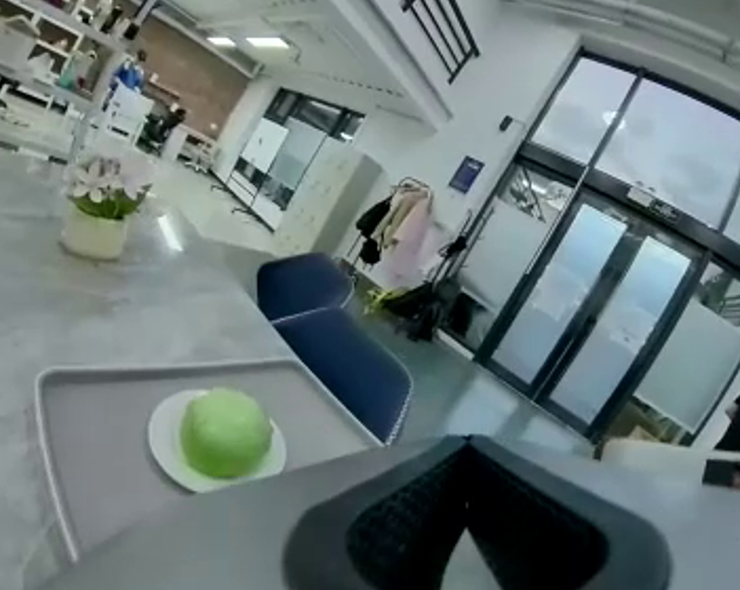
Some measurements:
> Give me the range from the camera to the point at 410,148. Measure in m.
4.17
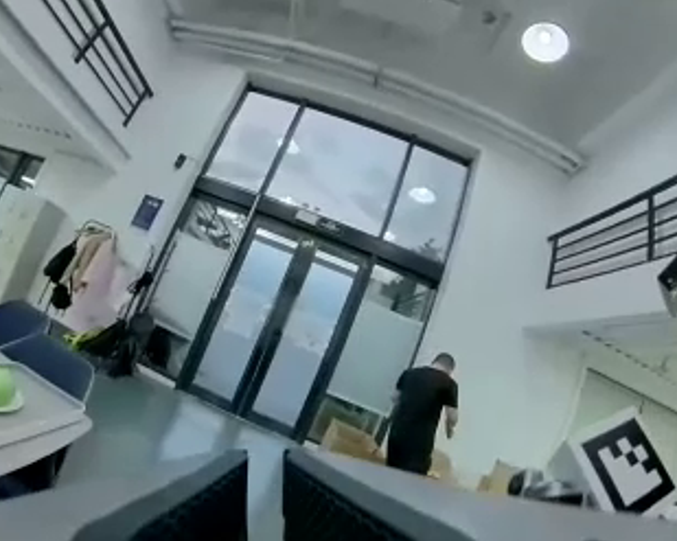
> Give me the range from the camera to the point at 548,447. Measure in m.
3.84
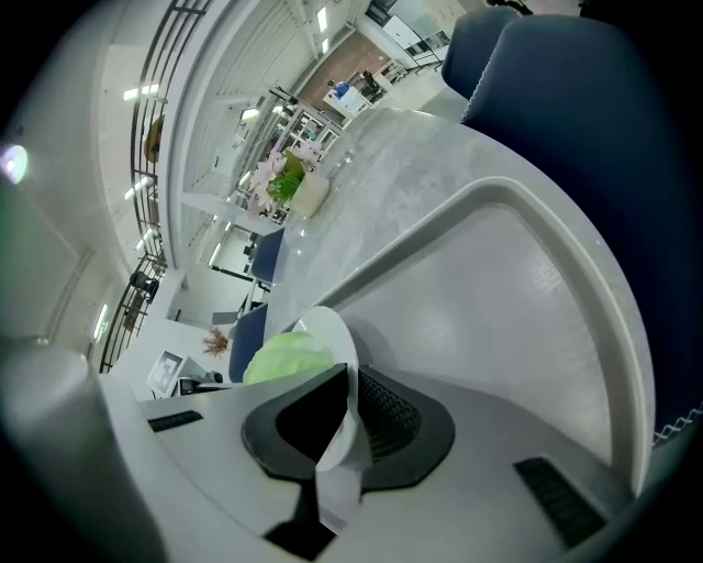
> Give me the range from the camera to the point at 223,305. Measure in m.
4.55
